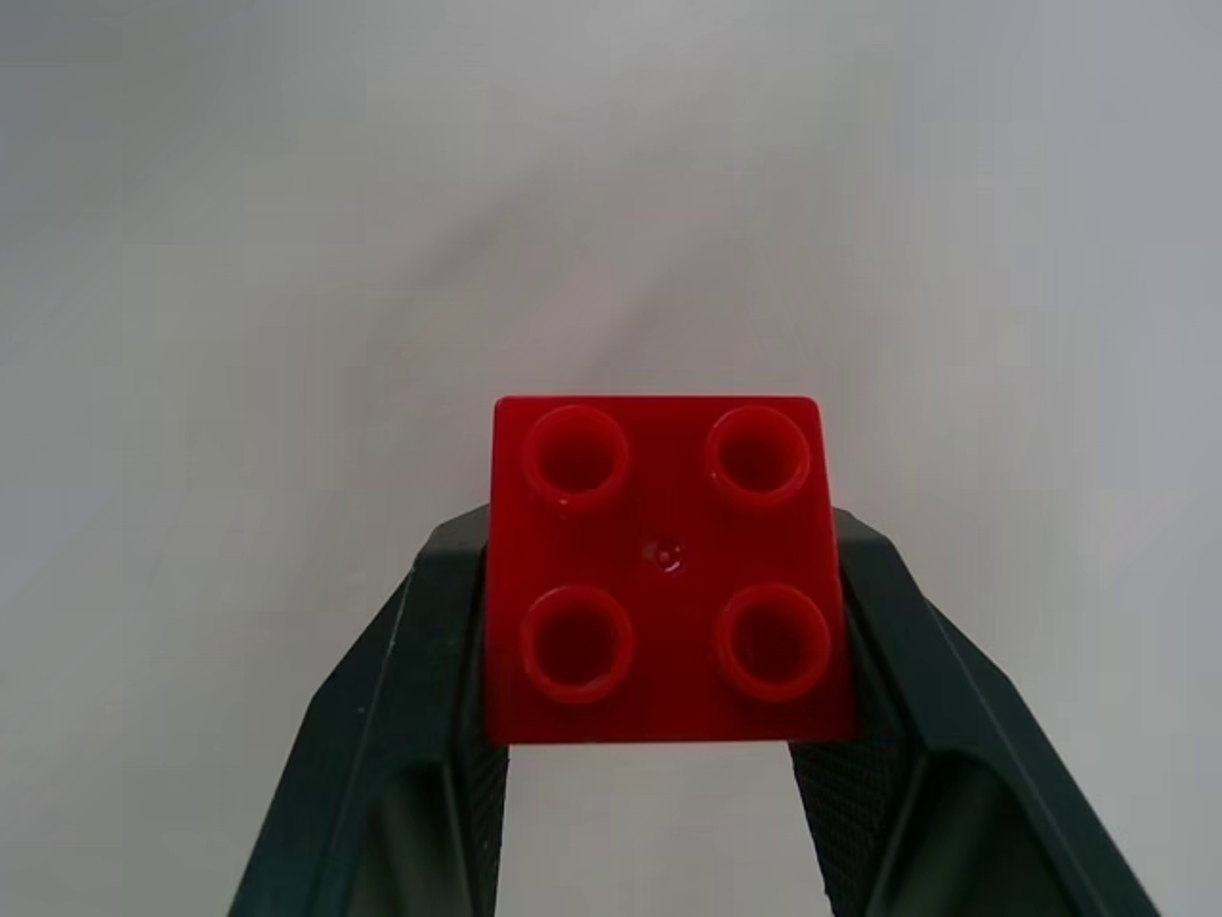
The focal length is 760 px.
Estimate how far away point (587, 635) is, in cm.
6.7
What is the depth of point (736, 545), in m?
0.07
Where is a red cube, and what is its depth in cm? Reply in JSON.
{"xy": [663, 583], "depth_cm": 6.9}
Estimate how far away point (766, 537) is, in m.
0.07
